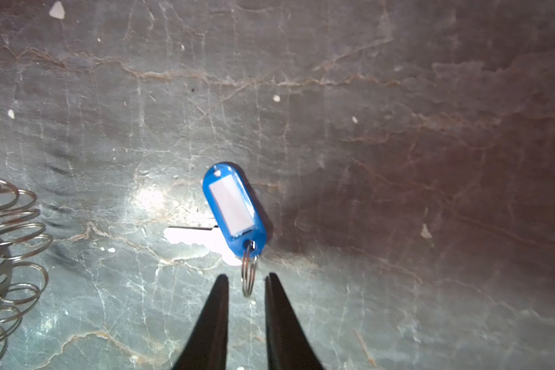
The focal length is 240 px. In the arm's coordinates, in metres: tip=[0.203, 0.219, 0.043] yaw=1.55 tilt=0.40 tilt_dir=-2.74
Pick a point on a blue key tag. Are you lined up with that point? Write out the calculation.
Blue key tag: at (234, 200)
Spot straight below the gripper: (254, 253)
Offset right in the image ≈ -0.011 m
Offset up in the image ≈ 0.026 m
Image right, in the arm's axes = (cos(yaw), sin(yaw)) = (cos(1.55), sin(1.55)) = (0.021, 1.000)
Image up, in the arm's axes = (-sin(yaw), cos(yaw)) = (-1.000, 0.021)
Move = offset right × image right + offset up × image up = -0.011 × (0.021, 1.000) + 0.026 × (-1.000, 0.021) = (-0.026, -0.010) m
New position = tip + move = (0.203, 0.219) + (-0.026, -0.010) = (0.177, 0.209) m
Length of the move = √((-0.026)² + (-0.010)²) = 0.028 m
Lined up (within 0.02 m)? 0.028 ≥ 0.02, so no
